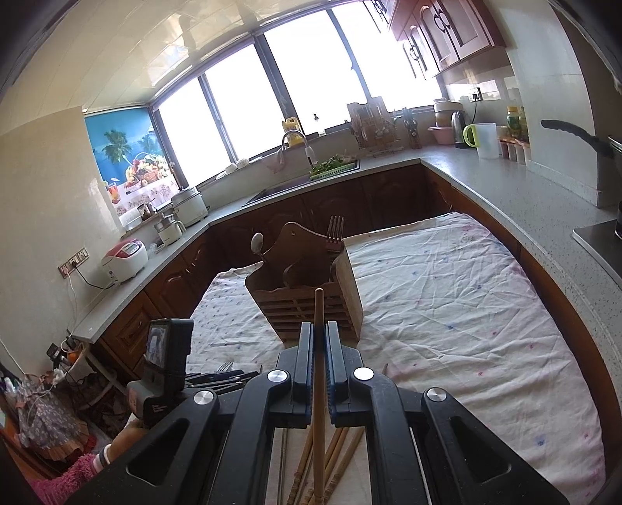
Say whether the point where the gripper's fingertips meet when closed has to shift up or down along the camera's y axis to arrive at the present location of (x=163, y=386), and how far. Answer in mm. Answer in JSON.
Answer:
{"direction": "down", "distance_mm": 77}

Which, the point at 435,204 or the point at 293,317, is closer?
the point at 293,317

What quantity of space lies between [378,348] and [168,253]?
1.382m

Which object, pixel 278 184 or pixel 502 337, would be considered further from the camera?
pixel 278 184

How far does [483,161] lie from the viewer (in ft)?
2.416

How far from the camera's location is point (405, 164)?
44.21 inches

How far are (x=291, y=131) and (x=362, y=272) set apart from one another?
1.484 metres

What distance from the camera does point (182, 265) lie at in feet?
4.166

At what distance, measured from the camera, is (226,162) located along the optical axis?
202.0 cm

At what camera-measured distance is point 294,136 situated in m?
1.620

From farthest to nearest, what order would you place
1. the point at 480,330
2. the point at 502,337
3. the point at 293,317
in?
the point at 293,317
the point at 480,330
the point at 502,337

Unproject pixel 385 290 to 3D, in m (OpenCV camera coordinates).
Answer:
(0.128, 0.043, 0.427)

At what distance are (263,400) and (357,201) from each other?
1326 millimetres

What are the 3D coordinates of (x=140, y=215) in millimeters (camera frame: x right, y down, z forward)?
(-1417, -412, 1526)

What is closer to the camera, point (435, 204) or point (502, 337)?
point (502, 337)

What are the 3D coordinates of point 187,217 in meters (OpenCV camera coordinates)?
(-1.044, -0.400, 1.731)

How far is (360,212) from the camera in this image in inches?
52.43

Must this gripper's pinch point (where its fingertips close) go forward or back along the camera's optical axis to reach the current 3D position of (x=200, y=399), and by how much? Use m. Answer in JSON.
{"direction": "back", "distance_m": 0.071}

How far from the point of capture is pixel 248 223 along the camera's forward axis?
1.497m

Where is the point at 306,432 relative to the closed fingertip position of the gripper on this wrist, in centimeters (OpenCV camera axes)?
(-1.3, 17.0, 11.8)

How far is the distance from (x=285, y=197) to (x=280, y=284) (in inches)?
41.88

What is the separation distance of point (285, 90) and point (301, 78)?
0.563ft

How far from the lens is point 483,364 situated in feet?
0.755

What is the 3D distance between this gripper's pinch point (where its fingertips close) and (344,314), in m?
0.206

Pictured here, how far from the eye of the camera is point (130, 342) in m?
0.839

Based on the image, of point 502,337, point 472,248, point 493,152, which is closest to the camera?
point 502,337

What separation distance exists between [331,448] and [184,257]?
137.9cm
